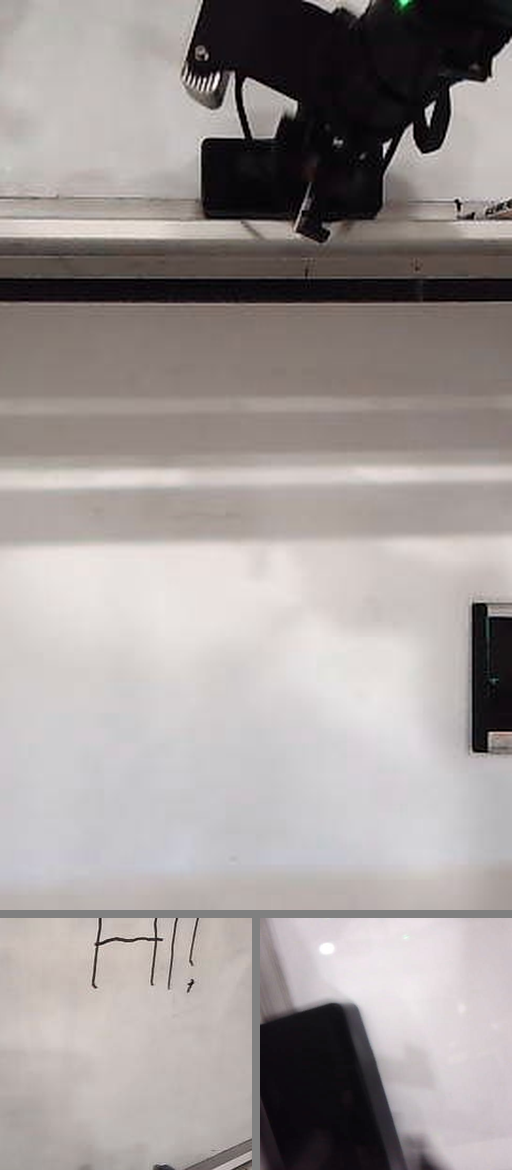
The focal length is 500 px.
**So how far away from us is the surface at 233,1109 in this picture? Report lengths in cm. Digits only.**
63.5

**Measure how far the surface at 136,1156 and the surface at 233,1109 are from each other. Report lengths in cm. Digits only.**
16.0

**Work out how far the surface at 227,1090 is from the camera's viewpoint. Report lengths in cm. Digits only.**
61.1

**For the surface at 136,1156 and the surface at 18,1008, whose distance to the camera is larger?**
surface at 136,1156

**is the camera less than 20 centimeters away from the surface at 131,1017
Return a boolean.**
false

